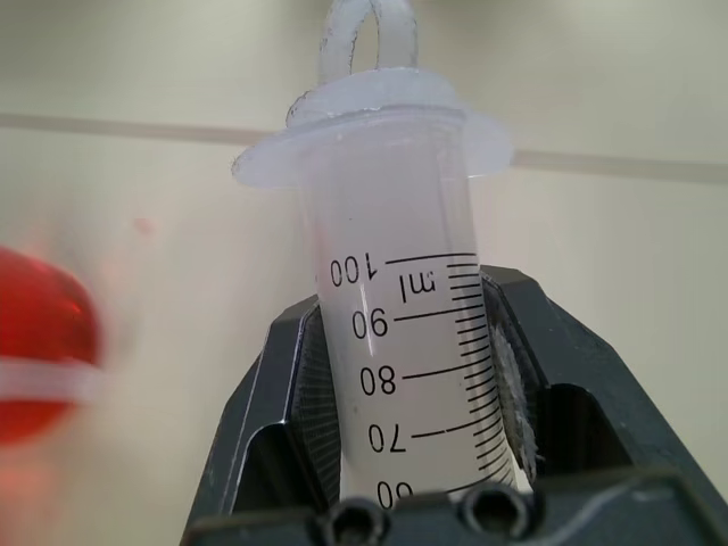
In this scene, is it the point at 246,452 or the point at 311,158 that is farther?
the point at 311,158

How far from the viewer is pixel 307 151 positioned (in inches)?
3.13

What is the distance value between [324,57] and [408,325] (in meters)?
0.050

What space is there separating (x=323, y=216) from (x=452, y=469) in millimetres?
48

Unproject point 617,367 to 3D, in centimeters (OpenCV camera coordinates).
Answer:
(3.5, 1.3, 6.1)

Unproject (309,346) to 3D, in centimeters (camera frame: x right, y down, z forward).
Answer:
(-0.8, 1.2, 7.5)

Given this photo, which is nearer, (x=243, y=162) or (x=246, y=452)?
(x=246, y=452)

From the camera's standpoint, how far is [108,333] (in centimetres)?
17.6

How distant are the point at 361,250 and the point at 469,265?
1.9 centimetres

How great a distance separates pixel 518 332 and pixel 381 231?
0.027 metres

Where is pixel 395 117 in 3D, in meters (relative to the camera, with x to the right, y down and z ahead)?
(0.006, -0.026, 0.077)

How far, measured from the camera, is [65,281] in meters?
0.183

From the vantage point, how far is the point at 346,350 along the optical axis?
0.258 feet

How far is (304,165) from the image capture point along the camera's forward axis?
80mm

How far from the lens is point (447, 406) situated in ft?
0.248

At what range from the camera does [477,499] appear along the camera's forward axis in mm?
52

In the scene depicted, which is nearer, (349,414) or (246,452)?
(246,452)

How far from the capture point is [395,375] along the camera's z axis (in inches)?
2.98

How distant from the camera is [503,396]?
77mm

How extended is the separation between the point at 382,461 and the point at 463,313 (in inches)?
1.15

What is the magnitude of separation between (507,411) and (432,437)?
13 mm
